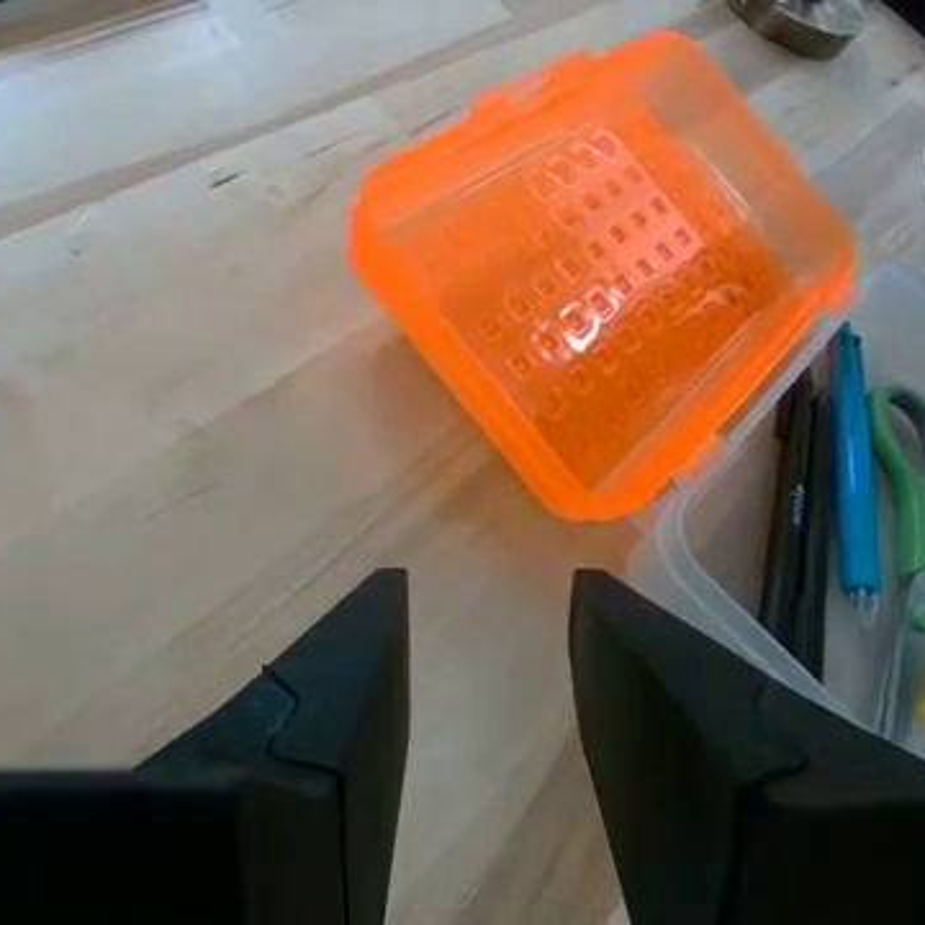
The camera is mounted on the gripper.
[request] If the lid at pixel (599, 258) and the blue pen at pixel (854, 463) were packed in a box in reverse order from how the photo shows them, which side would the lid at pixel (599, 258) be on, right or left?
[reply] right
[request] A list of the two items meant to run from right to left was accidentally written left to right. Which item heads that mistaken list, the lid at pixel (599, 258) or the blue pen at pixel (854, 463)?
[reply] the lid
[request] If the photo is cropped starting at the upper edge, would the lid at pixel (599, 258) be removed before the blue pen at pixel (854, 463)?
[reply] yes
